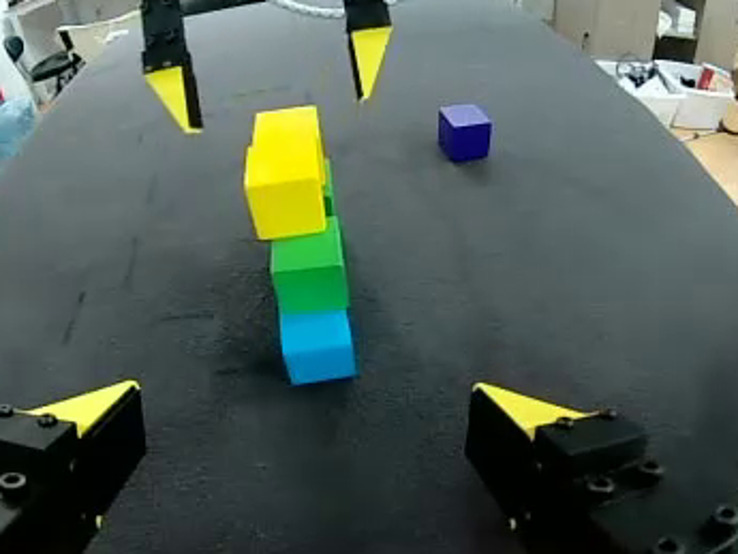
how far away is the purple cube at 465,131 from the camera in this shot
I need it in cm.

30 centimetres

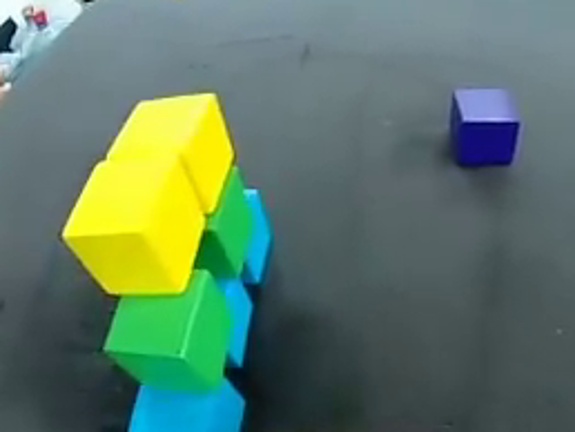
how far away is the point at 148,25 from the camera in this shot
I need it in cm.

45 centimetres

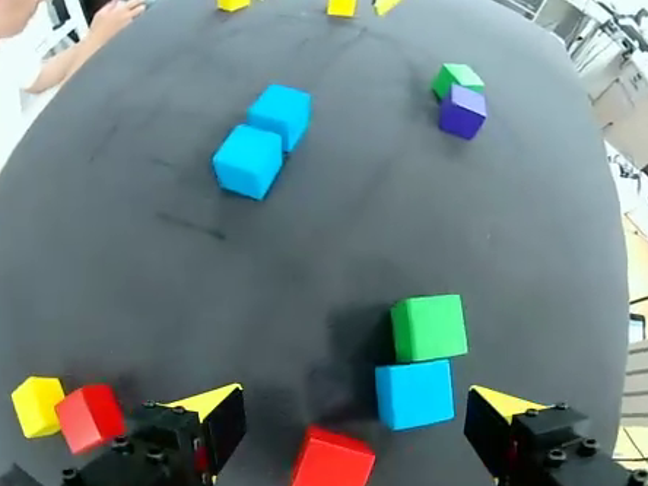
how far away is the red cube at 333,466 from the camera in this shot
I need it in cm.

11 centimetres

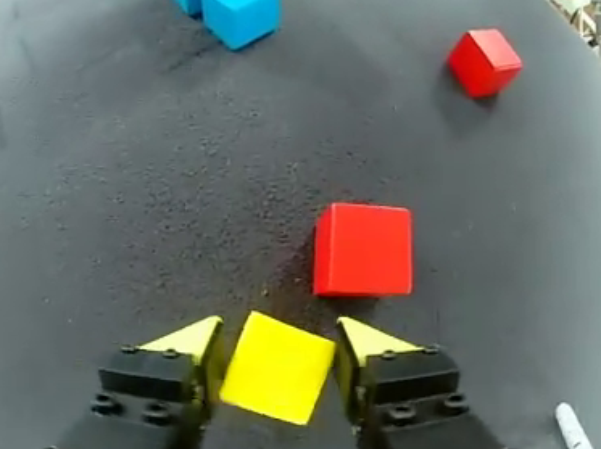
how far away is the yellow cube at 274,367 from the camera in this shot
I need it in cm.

10 centimetres

